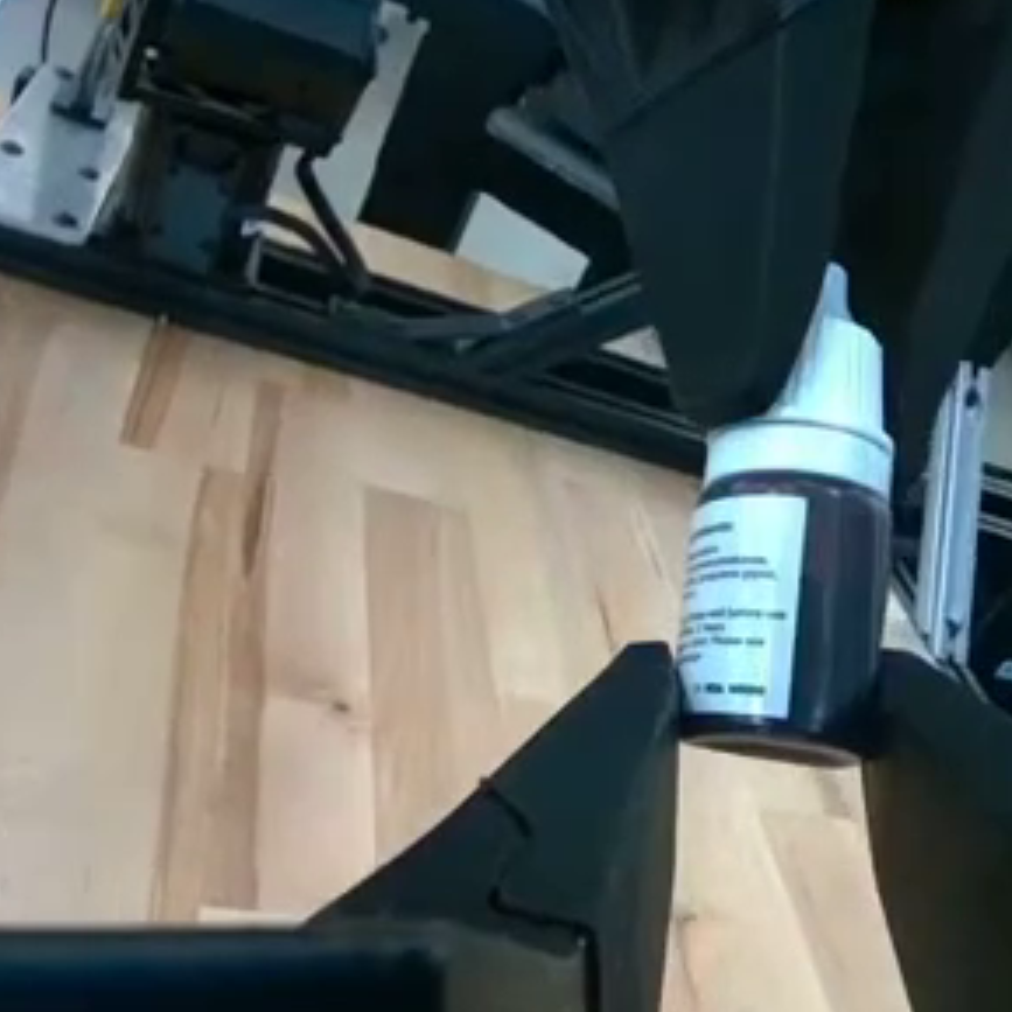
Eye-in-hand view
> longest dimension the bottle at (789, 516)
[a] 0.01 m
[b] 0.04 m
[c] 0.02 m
[b] 0.04 m
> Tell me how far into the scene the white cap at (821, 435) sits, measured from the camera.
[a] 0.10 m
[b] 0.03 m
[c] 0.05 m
[a] 0.10 m
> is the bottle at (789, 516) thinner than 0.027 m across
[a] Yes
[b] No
[a] Yes
